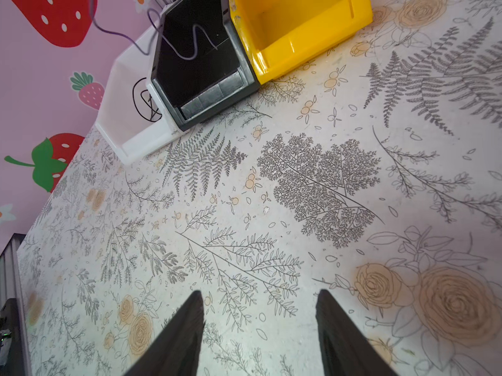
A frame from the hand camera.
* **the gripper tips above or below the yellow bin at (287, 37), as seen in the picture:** below
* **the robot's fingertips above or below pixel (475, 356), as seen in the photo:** above
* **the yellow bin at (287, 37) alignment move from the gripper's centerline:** 3.1 cm to the right, then 11.5 cm up
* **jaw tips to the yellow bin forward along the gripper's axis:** 19.5 cm
